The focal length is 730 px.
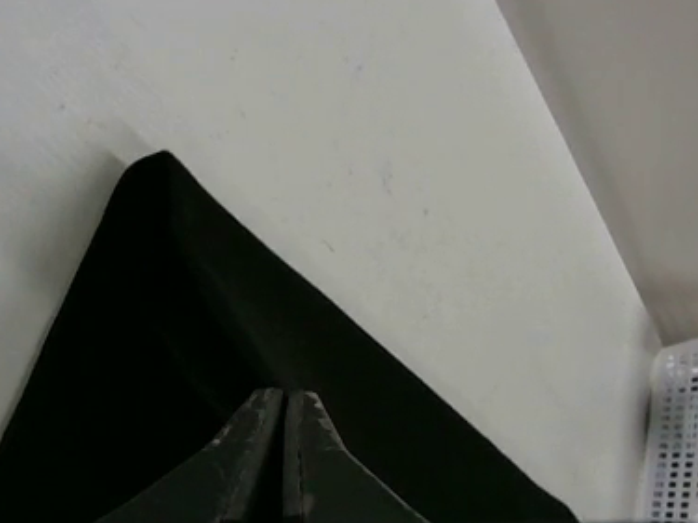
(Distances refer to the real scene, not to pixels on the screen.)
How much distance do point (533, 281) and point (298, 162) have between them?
277 millimetres

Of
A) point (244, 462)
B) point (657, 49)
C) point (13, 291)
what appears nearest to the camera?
point (244, 462)

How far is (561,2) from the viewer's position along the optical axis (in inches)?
21.99

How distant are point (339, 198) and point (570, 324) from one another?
1.065 ft

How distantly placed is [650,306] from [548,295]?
0.324 metres

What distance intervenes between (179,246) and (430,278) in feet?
0.646

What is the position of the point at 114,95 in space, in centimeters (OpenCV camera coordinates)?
(-8.4, -5.9, 25.9)

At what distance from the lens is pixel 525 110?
57.0cm

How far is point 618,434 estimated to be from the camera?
2.295ft

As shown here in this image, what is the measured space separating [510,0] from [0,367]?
18.40 inches

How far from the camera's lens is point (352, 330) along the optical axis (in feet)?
1.184

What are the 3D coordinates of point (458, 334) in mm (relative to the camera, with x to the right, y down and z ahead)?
(68, 46, 453)

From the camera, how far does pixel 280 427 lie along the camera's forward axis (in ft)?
0.389

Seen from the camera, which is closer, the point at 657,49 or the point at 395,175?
the point at 395,175

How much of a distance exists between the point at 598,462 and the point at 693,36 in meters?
0.356

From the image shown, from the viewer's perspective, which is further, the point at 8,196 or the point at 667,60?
the point at 667,60

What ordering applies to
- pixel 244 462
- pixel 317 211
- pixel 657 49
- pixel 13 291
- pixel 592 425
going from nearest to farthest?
pixel 244 462 < pixel 13 291 < pixel 317 211 < pixel 657 49 < pixel 592 425

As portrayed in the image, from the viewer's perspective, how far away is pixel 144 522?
77 millimetres

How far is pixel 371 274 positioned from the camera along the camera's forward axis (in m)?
0.380

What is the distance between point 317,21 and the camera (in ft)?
1.186

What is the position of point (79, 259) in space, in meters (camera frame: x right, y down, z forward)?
(-0.091, -0.001, 0.240)

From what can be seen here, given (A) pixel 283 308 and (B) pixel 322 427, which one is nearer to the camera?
(B) pixel 322 427

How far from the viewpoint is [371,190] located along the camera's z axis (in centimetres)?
38.7
